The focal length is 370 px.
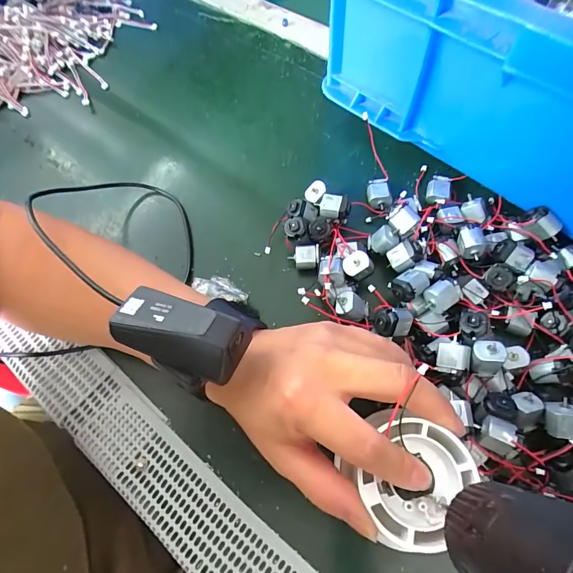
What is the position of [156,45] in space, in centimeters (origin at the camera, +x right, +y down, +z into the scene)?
(-15.9, -29.5, 45.4)

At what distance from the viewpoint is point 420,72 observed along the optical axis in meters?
0.269

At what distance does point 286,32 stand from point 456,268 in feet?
1.164

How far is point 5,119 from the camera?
0.406m

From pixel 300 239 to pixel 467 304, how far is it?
0.133 metres

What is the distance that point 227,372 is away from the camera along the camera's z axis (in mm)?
181

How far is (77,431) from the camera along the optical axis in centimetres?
26.6

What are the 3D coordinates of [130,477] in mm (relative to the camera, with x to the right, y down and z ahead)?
(-106, 130, 252)

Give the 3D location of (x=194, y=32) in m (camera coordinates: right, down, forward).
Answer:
(-0.112, -0.308, 0.450)

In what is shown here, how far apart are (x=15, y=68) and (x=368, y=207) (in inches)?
16.86

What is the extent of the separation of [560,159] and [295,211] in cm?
18.4

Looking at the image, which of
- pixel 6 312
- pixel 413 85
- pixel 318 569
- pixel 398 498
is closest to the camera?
pixel 398 498

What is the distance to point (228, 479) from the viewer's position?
9.87 inches

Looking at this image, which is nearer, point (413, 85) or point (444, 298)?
point (444, 298)

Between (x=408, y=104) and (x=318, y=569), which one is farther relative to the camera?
(x=408, y=104)

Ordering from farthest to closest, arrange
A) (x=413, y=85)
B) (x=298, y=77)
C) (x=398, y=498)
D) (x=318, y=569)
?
(x=298, y=77)
(x=413, y=85)
(x=318, y=569)
(x=398, y=498)

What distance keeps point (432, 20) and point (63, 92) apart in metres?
0.384

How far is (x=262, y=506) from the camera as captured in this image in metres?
0.243

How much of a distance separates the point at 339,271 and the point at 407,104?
150mm

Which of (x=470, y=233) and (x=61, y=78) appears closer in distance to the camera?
(x=470, y=233)

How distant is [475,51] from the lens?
21.8cm

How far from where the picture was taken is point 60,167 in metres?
0.388

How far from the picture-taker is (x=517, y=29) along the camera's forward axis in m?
0.194
